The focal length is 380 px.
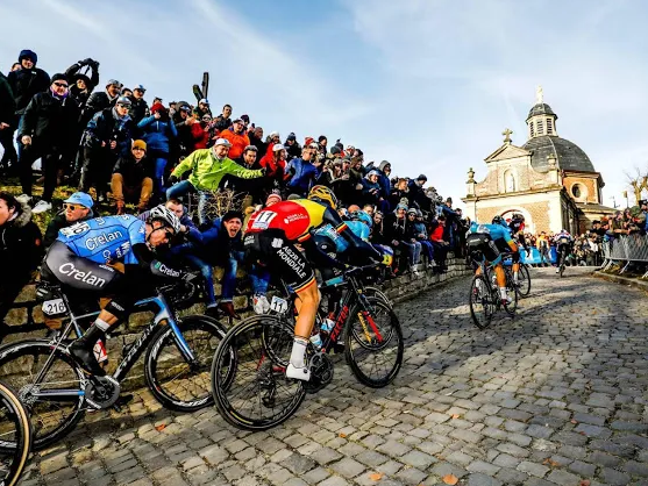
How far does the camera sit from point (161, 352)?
157 inches

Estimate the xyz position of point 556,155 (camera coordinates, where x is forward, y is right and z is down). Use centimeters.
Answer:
(5229, 3218, -1213)

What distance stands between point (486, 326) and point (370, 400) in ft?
12.0

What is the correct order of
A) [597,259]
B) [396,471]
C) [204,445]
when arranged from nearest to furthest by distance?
1. [396,471]
2. [204,445]
3. [597,259]

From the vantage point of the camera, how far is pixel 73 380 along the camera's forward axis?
362 cm

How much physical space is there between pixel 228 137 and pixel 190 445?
775 cm

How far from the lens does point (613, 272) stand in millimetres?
14450

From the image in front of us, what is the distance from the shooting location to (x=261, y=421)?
353cm

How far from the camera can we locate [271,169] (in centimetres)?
1001

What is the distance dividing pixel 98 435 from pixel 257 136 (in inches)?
346

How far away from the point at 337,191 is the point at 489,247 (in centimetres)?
431

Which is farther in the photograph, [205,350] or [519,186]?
[519,186]

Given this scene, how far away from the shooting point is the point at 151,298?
12.9 feet

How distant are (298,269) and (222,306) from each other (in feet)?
9.06

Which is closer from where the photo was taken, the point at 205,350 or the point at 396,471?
the point at 396,471

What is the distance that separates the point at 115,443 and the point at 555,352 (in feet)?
17.4

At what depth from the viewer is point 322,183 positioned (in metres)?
10.4

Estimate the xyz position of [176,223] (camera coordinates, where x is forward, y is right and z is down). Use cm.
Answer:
(433, -164, -21)

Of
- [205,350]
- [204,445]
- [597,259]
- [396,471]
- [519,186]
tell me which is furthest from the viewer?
[519,186]

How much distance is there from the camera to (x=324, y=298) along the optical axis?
482 centimetres

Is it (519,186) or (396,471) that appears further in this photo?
(519,186)

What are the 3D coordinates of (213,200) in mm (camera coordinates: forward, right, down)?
(7849, -2228, -856)

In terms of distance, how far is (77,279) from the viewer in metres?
3.55
